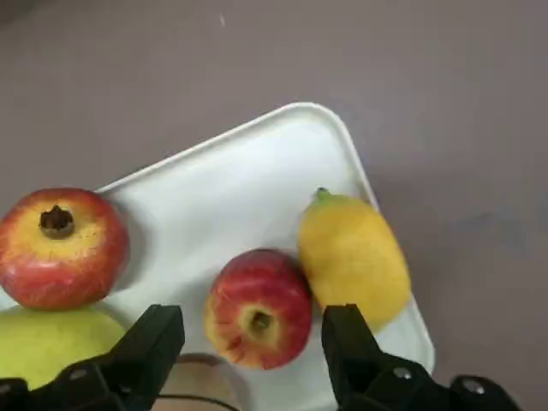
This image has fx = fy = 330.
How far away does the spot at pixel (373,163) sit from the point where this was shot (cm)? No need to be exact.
23 centimetres
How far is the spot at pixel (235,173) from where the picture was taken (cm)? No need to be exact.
24 centimetres
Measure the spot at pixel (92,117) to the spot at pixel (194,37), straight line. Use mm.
97 millimetres
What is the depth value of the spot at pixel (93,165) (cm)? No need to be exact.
25 centimetres
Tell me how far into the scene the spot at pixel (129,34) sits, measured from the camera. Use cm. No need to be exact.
24 centimetres
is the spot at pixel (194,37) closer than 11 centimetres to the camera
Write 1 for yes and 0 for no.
0
